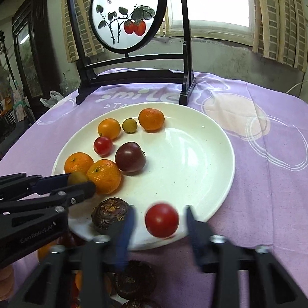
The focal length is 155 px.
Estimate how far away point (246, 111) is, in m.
0.277
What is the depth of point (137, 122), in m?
0.275
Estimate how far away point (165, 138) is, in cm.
24.4
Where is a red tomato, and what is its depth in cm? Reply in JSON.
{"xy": [161, 220], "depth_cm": 9.9}
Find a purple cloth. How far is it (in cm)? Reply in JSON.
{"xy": [285, 200], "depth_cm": 15.6}
